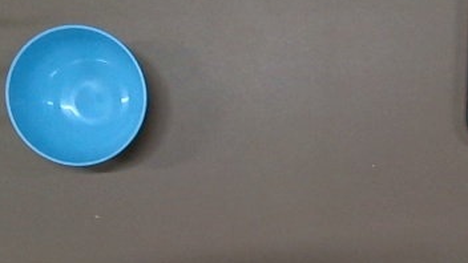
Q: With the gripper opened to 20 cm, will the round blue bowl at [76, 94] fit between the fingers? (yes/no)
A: Yes
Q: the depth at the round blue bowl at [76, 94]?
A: 0.532 m
